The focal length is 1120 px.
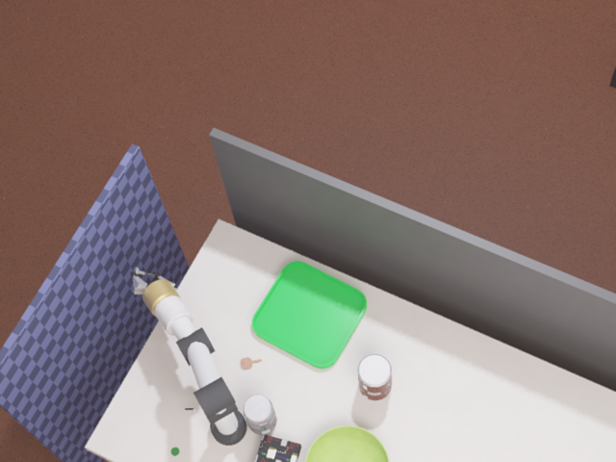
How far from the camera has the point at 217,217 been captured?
3491mm

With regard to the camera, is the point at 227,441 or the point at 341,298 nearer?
the point at 227,441

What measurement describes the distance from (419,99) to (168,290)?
4.729 feet

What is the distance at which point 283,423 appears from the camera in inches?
97.54

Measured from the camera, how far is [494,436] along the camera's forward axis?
2432 millimetres

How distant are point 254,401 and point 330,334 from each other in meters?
0.27

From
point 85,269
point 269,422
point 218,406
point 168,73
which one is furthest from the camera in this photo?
point 168,73

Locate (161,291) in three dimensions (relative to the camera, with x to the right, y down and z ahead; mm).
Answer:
(-324, 133, 2466)

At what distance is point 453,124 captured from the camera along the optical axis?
3.57 metres

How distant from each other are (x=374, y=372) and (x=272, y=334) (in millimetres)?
287

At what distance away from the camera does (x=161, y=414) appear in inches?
98.63

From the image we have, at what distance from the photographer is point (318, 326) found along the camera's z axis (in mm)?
2565

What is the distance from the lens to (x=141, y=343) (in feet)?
10.12

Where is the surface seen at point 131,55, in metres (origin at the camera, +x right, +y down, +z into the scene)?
(-0.596, -0.593, 3.774)

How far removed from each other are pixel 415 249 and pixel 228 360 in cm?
49.5

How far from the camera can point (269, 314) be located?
2587mm

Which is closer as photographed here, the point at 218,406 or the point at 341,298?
the point at 218,406
